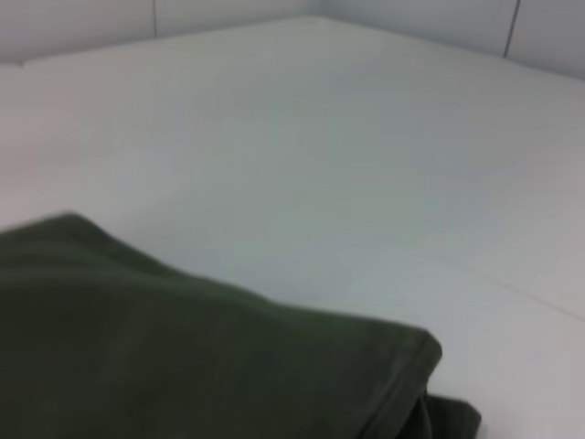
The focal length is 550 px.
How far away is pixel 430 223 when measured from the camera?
41.6 cm

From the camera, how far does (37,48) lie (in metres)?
0.740

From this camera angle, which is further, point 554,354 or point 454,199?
point 454,199

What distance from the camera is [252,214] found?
1.340 ft

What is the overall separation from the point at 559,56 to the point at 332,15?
1.454 ft

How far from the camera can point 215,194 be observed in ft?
1.414

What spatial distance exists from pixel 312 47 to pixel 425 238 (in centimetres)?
57.1

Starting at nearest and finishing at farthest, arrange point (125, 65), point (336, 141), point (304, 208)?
point (304, 208) < point (336, 141) < point (125, 65)

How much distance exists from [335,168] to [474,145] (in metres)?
0.165

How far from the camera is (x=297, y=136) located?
55.2 cm

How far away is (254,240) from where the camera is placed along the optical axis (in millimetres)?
377

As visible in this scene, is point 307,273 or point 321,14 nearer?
point 307,273

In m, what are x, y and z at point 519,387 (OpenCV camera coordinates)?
(0.110, 0.082, 0.276)

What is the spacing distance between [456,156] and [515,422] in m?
0.324

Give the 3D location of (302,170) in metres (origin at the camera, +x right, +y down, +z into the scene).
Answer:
(0.004, -0.045, 0.483)

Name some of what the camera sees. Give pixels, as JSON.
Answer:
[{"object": "shirt", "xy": [184, 358]}]

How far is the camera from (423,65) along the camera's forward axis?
829mm

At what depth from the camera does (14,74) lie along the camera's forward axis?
0.648 m
